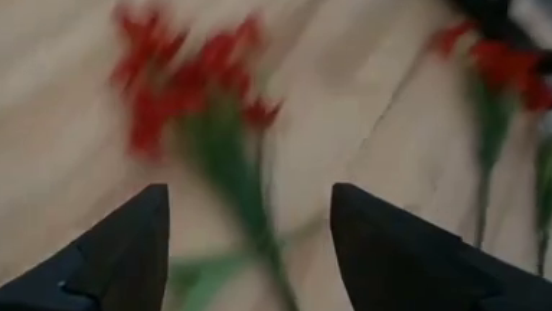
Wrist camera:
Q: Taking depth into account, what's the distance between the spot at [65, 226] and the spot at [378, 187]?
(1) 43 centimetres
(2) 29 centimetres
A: 2
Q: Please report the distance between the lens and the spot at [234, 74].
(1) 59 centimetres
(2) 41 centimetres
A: 2
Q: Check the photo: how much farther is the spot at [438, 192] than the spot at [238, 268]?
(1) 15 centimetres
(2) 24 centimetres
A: 1
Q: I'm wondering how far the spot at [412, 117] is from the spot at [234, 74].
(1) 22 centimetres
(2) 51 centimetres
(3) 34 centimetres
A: 1
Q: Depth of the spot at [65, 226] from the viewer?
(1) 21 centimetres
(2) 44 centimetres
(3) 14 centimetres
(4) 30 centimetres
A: 4
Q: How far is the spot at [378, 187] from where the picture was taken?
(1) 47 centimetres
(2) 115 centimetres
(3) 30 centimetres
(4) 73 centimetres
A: 1
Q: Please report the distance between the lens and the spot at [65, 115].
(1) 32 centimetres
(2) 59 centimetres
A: 1
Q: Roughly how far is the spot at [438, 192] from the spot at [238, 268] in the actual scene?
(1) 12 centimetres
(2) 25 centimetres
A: 2
